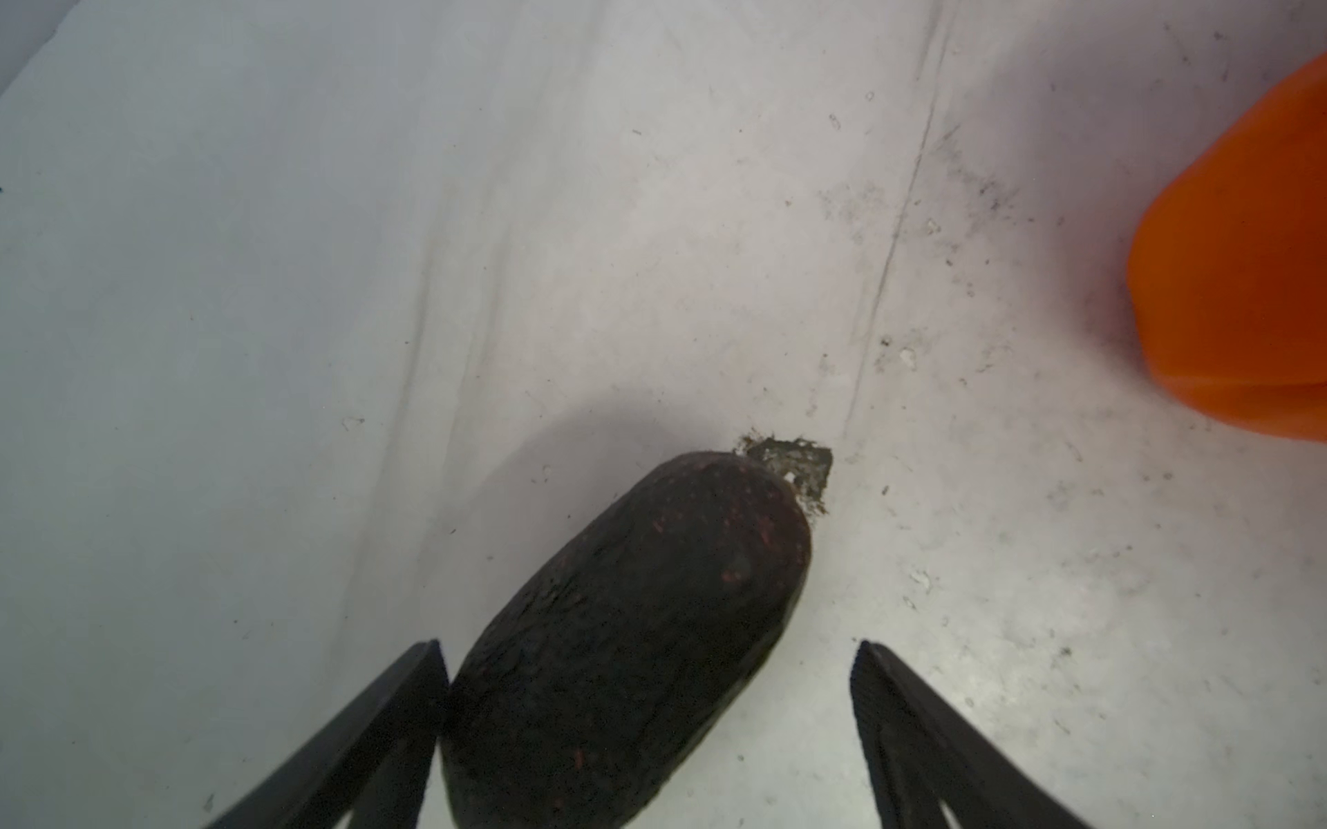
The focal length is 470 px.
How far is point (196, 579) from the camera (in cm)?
15.1
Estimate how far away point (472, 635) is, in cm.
13.8
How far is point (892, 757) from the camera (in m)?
0.086
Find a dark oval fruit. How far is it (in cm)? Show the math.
Position in the image: (610, 663)
Edges: (530, 579), (709, 726)
Size in pixels = √((709 − 530)² + (726 − 579)²) = 232 px
Actual size ≈ 4.6 cm
Distance = focal length × actual size / size in pixels = 470 × 4.6 / 232 = 9.3 cm
